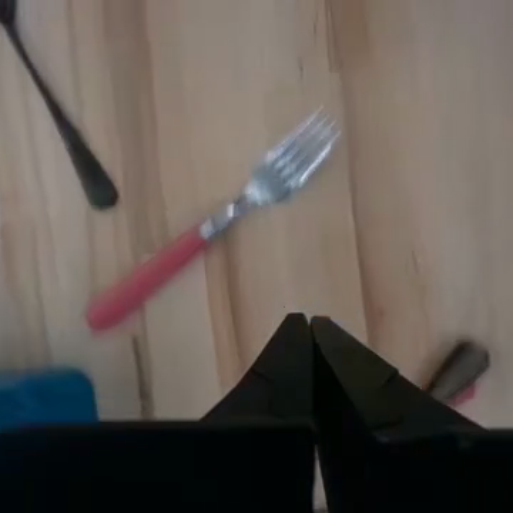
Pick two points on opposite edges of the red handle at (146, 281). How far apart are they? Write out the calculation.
Actual span ≈ 9.4 cm
Endpoints: (88, 324), (203, 240)
Span in pixels = √((203 − 88)² + (324 − 240)²) = 142 px
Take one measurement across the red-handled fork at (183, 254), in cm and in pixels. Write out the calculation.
Actual span ≈ 19.7 cm
Endpoints: (95, 330), (335, 126)
Span in pixels = √((335 − 95)² + (330 − 126)²) = 315 px
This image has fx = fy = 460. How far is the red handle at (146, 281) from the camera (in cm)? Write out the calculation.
Distance from the camera = focal length × actual span / span in pixels = 460 × 9.4 / 142 = 30.5 cm
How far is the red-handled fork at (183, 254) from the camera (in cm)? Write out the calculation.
Distance from the camera = focal length × actual span / span in pixels = 460 × 19.7 / 315 = 28.8 cm
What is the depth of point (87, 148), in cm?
29.1
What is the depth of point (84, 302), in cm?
29.7
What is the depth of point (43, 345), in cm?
30.2
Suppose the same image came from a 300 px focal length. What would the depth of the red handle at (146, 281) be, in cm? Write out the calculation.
Distance from the camera = focal length × actual span / span in pixels = 300 × 9.4 / 142 = 19.9 cm
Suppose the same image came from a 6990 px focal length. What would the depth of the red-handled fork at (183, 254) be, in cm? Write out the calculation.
Distance from the camera = focal length × actual span / span in pixels = 6990 × 19.7 / 315 = 437.2 cm
